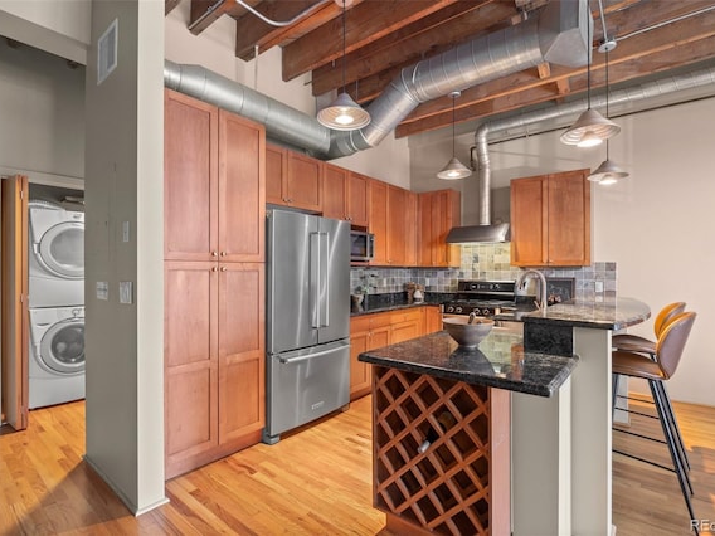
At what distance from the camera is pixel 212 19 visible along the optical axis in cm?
297

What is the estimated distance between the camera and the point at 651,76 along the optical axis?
3931 millimetres

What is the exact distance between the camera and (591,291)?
4.20 m

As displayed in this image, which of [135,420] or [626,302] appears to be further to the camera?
[626,302]

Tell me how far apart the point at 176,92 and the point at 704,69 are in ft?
14.1

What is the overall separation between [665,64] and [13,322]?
589 cm

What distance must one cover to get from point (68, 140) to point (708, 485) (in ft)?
18.1

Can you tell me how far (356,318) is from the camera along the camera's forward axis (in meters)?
3.77

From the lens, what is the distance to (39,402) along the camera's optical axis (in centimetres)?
359

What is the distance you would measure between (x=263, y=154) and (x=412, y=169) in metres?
3.22

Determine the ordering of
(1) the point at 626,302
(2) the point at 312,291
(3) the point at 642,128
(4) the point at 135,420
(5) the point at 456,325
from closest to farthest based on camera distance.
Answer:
(5) the point at 456,325, (4) the point at 135,420, (1) the point at 626,302, (2) the point at 312,291, (3) the point at 642,128

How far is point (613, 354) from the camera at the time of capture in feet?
7.30

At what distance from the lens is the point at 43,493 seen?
2233 millimetres

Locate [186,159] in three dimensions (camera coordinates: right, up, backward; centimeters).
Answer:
(-109, 69, -247)

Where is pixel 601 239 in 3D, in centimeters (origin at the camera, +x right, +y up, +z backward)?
(270, 31, -414)

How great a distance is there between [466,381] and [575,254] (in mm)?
3397

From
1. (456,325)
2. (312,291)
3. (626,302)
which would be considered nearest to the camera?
(456,325)

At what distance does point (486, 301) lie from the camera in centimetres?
478

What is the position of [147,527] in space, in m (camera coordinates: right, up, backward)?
(-1.05, -1.31, -1.96)

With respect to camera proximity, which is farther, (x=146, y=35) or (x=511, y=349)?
(x=146, y=35)

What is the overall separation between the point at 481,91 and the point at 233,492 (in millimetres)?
3906

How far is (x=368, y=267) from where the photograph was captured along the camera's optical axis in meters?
4.85

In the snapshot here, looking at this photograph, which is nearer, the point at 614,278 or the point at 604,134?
the point at 604,134
